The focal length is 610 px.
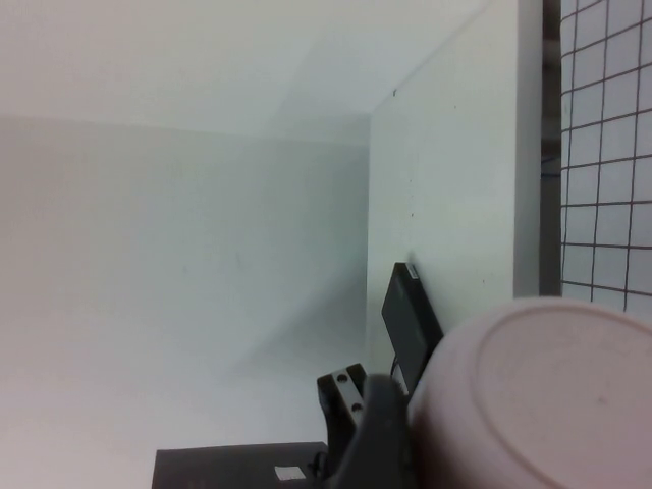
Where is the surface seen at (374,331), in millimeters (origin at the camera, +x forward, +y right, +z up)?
(1215, 111, -157)

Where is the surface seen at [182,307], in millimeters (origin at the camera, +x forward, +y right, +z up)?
(1199, -263, -107)

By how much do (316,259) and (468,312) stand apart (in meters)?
0.531

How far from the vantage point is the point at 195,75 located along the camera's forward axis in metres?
0.947

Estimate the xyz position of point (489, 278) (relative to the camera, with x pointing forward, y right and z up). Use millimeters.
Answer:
(745, 207, -32)

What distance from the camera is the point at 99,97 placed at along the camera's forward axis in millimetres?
1022

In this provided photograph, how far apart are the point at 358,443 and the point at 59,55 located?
913 mm

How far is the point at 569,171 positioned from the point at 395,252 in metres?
0.474

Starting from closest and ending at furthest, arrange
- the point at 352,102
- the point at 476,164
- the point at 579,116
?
the point at 579,116, the point at 476,164, the point at 352,102

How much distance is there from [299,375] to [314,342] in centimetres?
7.4

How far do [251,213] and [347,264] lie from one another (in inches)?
9.23

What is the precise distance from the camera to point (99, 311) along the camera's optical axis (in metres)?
1.150

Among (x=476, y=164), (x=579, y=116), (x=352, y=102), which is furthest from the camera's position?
(x=352, y=102)

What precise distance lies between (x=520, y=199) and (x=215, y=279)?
0.690m

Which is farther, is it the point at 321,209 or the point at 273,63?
the point at 321,209

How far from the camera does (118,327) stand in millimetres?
1161

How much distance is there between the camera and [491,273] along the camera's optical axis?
29.12 inches

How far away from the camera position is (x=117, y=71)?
927 millimetres

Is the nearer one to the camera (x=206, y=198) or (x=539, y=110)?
(x=539, y=110)

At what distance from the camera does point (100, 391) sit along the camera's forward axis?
1151 mm

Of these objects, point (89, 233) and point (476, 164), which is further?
point (89, 233)

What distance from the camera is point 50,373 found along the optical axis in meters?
1.125

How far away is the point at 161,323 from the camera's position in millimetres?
1185
